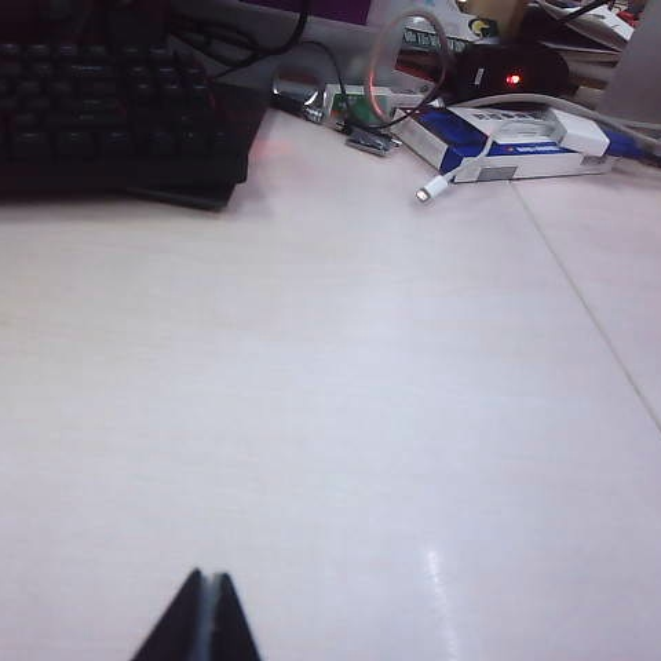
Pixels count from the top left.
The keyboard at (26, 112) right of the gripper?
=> No.
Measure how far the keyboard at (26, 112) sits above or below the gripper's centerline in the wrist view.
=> Up by 13 mm.
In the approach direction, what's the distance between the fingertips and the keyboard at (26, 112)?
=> 324 mm.
